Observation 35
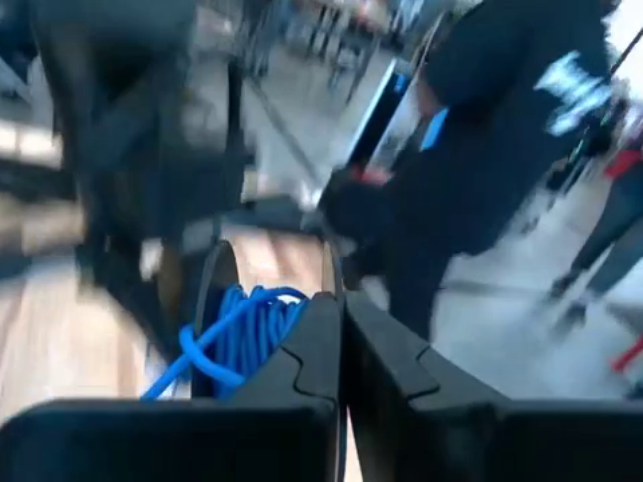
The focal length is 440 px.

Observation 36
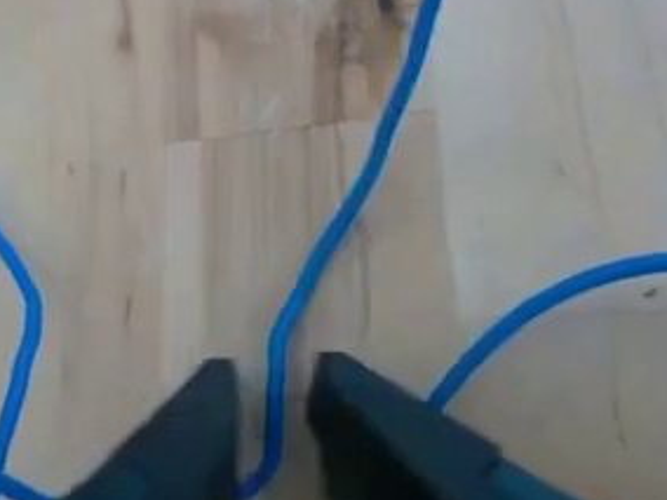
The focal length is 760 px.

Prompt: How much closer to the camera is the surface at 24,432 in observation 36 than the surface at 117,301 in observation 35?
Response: 12.0 centimetres.

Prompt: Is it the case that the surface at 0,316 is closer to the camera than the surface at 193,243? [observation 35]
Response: No.

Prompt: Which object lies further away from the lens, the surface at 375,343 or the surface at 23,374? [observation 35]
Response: The surface at 23,374.

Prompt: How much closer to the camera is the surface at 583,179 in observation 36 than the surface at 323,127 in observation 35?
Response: 370.1 centimetres.

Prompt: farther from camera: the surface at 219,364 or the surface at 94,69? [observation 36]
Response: The surface at 94,69.

